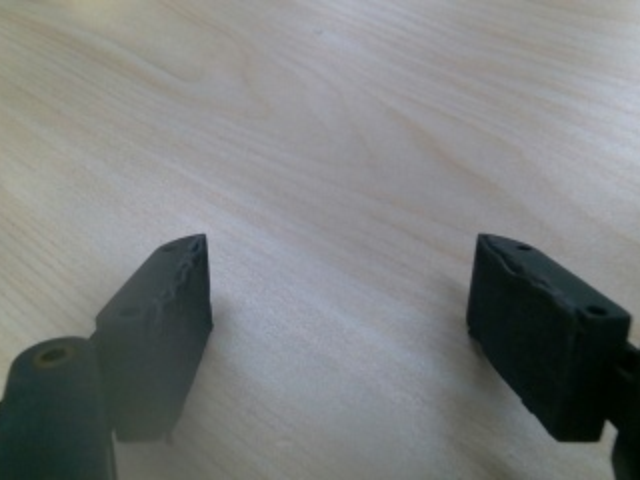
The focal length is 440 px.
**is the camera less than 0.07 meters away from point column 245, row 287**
No

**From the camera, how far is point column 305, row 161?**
Approximately 13.2 centimeters

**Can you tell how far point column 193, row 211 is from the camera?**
Approximately 12.2 centimeters

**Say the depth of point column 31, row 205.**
Approximately 12.2 centimeters

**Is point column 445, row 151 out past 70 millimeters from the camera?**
Yes

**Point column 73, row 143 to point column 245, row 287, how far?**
Approximately 7.6 centimeters

